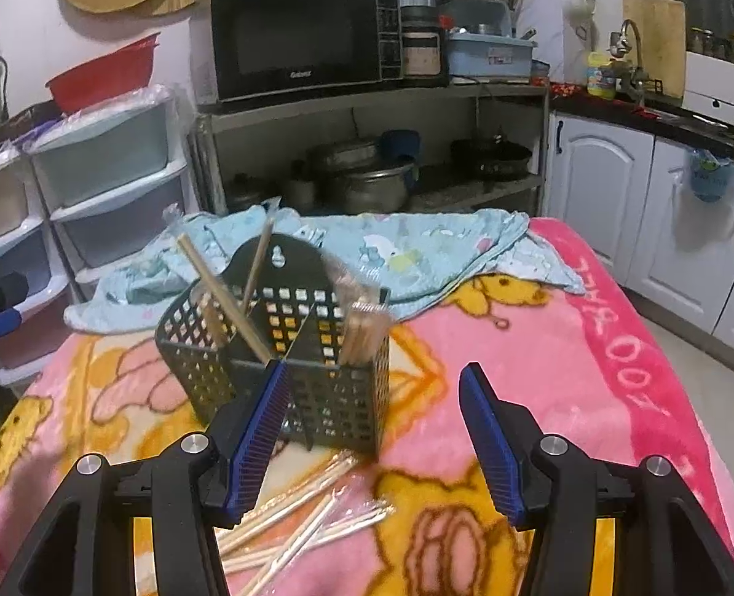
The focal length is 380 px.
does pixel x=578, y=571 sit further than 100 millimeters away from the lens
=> Nope.
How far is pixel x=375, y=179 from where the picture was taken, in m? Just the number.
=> 0.93
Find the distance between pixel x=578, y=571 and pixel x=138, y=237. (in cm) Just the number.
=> 89
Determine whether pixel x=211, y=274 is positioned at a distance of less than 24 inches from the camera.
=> Yep.
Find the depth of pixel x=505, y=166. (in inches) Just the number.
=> 47
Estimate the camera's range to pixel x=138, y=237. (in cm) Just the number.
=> 73
